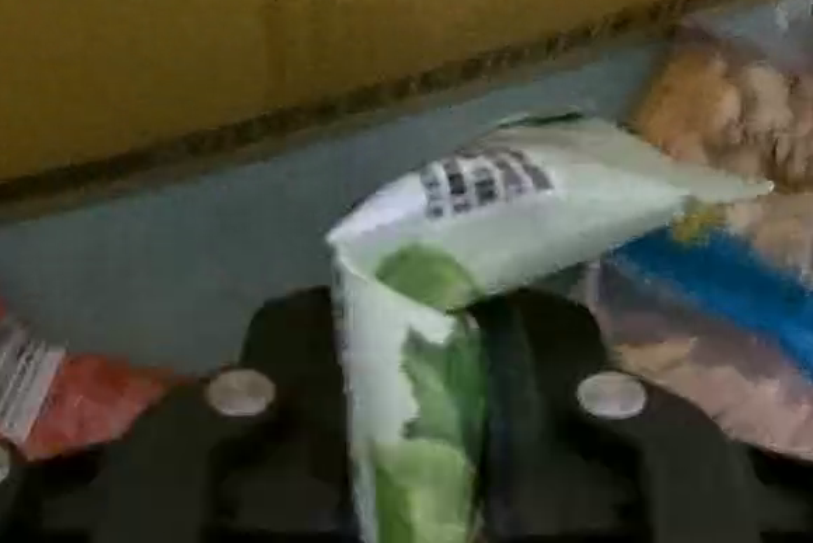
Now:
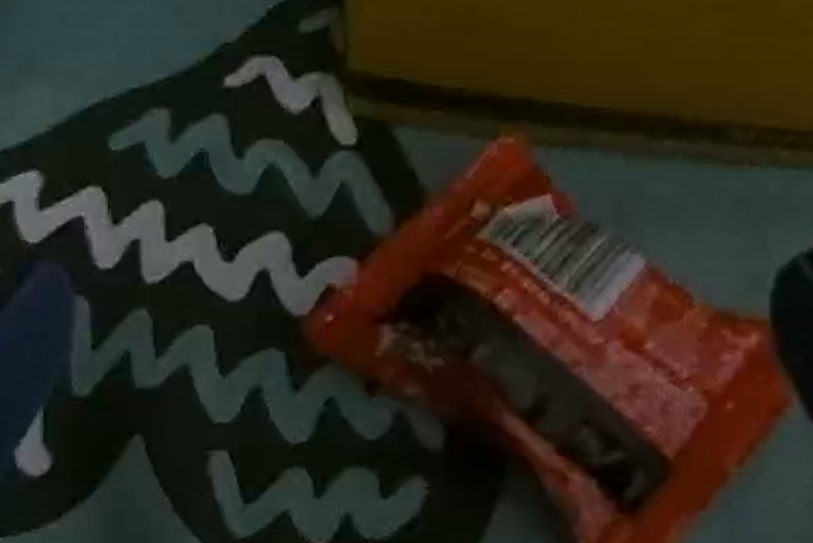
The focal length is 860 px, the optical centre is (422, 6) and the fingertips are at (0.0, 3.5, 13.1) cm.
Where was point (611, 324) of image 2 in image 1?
[39, 438]
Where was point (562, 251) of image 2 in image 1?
out of view
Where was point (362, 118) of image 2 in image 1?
out of view
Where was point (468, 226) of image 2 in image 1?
out of view
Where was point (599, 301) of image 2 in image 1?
[21, 417]
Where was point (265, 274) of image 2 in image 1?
out of view
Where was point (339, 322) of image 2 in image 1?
out of view
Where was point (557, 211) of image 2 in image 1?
out of view
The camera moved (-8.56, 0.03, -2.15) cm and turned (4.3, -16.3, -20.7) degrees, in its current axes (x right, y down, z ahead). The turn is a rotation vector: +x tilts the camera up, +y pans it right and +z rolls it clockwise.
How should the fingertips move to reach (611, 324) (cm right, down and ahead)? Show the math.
Match in image 1: (39, 438)
Lens distortion: too large to triangulate
Depth by eye ≈ 15.0 cm
Right of the camera ≈ 3.5 cm
Down from the camera ≈ 5.9 cm
From the fingertips = (right, down, depth) − fingertips = (3.5, 5.9, 15.0) − (0.0, 3.5, 13.1) = (3.5, 2.4, 1.9) cm
Between the fingers? no
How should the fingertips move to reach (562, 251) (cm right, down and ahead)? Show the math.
Match in image 1: out of view, so can't triangulate
Depth by eye ≈ 16.0 cm
Right of the camera ≈ 2.7 cm
Down from the camera ≈ 4.8 cm
From the fingertips = (right, down, depth) − fingertips = (2.7, 4.8, 16.0) − (0.0, 3.5, 13.1) = (2.7, 1.3, 2.9) cm
Between the fingers? no
